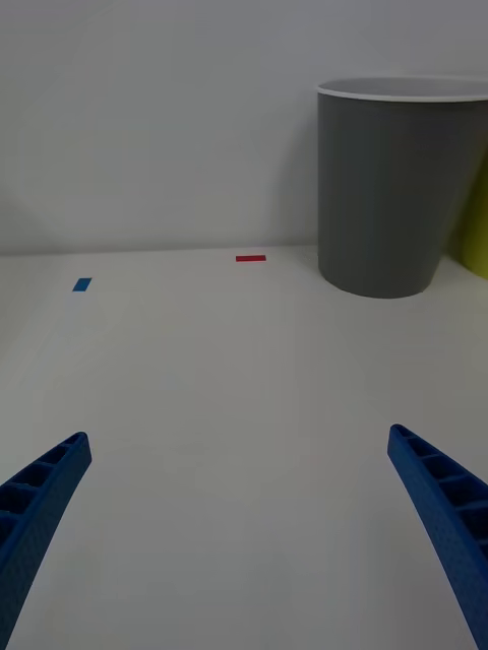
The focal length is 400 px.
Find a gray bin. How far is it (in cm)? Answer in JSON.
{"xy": [397, 193], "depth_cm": 42.0}
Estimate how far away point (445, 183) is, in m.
0.412
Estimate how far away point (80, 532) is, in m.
0.276
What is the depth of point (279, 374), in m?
0.401
